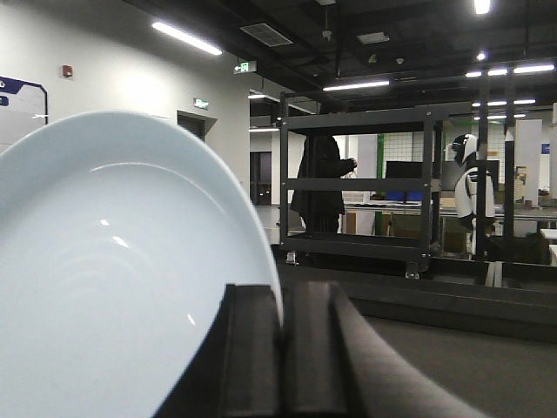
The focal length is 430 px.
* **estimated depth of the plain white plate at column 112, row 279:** 0.170 m
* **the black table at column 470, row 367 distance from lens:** 0.884 m
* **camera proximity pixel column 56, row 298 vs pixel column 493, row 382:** Pixel column 56, row 298
